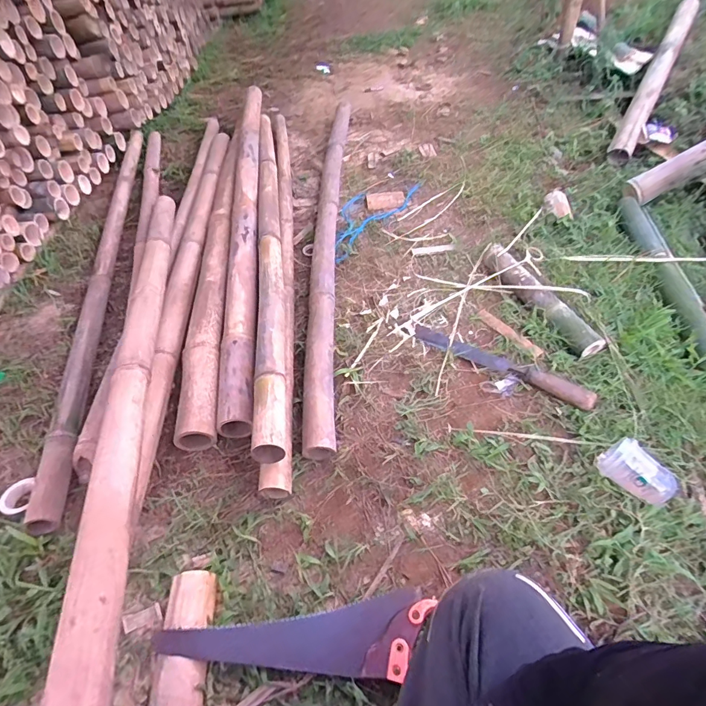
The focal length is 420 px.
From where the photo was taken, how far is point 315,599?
2.306 feet

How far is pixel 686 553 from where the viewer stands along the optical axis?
71.4 centimetres

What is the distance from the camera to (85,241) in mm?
1518

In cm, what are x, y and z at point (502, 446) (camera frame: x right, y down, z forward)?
(30.5, 19.1, 86.3)

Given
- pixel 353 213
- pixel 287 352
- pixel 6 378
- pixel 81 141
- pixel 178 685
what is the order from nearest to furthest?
1. pixel 178 685
2. pixel 287 352
3. pixel 6 378
4. pixel 353 213
5. pixel 81 141

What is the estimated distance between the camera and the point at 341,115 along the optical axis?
1.990 metres

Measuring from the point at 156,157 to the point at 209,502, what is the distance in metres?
1.728

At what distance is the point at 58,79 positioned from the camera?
63.74 inches

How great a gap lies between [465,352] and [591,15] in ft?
7.158

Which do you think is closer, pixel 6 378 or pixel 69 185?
pixel 6 378

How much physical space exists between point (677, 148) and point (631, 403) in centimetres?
110.8

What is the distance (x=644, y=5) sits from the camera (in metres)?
1.928

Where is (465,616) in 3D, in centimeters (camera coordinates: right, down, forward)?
(11.9, 27.9, 44.8)

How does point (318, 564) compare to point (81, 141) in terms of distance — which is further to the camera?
point (81, 141)

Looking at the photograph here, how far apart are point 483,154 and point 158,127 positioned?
161.1 centimetres

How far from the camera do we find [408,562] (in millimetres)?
734

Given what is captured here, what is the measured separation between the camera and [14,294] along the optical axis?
4.292ft

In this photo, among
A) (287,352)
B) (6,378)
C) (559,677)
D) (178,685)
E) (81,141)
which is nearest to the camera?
(559,677)

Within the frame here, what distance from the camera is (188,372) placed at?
3.221 ft

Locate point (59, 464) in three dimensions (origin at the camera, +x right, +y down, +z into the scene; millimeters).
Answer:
(-596, 227, 861)

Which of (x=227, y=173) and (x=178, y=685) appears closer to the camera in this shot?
(x=178, y=685)

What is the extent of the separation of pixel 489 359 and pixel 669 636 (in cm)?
56.8

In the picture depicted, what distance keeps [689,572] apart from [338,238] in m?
1.156
